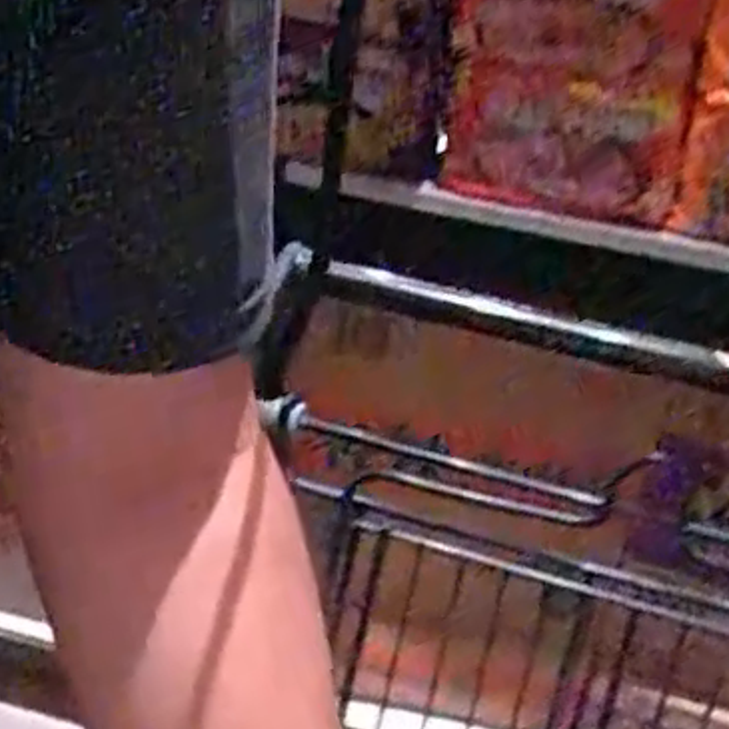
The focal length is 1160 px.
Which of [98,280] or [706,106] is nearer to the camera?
[98,280]

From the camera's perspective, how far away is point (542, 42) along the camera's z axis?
97.5 centimetres

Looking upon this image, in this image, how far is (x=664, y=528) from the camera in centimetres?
78.5

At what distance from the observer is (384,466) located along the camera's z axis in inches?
26.81

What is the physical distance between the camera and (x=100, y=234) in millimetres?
386

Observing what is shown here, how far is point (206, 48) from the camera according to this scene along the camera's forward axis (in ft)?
1.234

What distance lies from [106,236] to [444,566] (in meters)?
0.362

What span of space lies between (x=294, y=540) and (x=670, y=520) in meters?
0.454

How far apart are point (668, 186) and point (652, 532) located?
1.225ft

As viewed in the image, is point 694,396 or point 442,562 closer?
point 442,562

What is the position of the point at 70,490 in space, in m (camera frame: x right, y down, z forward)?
(-0.105, 0.045, 0.411)

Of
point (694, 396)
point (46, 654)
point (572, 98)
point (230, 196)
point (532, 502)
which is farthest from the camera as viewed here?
point (572, 98)

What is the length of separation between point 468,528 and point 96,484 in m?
0.321

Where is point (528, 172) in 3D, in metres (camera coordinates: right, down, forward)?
(0.147, -0.172, 1.053)

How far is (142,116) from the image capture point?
38.2cm

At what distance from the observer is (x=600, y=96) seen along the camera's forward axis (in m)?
0.994

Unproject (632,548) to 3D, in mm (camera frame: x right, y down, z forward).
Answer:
(185, 127, 814)

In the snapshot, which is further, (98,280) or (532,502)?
(532,502)

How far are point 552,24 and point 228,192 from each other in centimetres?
68.9

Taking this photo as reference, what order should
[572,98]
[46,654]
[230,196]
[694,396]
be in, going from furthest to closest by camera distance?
[572,98] → [694,396] → [46,654] → [230,196]

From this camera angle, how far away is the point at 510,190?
1065 mm

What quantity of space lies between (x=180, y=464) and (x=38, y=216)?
0.332 ft

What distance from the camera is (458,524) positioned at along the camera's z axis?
26.74 inches
